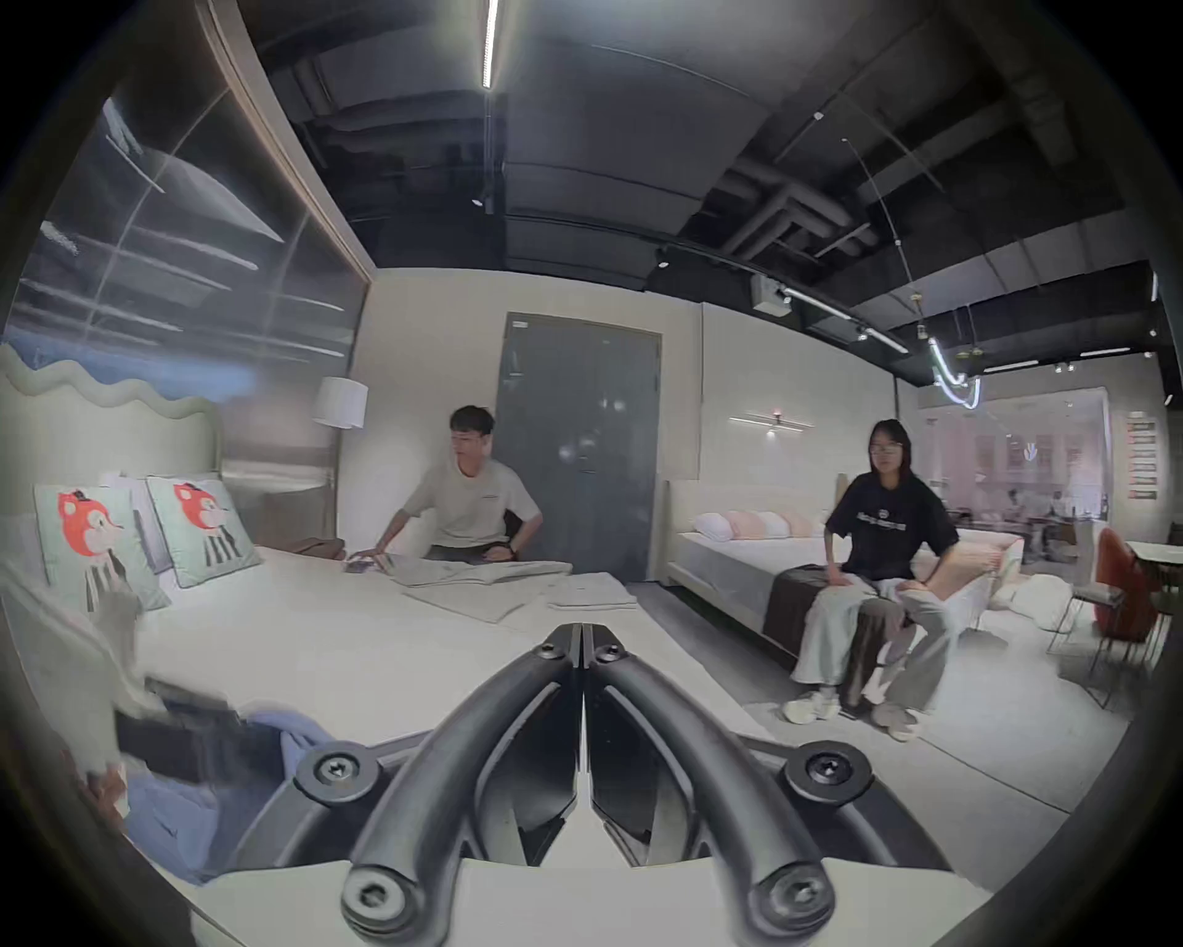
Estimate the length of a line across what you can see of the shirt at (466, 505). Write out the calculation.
Actual size ≈ 49.4 cm
Edges: (435, 530), (512, 470)
Size in the image = sqrt((512 - 435)^2 + (530 - 470)^2) = 98 px
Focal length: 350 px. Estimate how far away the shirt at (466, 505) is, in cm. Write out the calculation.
Distance = focal length * actual size / size in the image = 350 * 49.4 / 98 = 176.4 cm
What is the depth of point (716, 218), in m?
2.940
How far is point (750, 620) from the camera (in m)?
1.733
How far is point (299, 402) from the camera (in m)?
1.844
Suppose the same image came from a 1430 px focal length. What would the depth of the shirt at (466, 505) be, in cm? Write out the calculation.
Distance = focal length * actual size / size in the image = 1430 * 49.4 / 98 = 720.8 cm
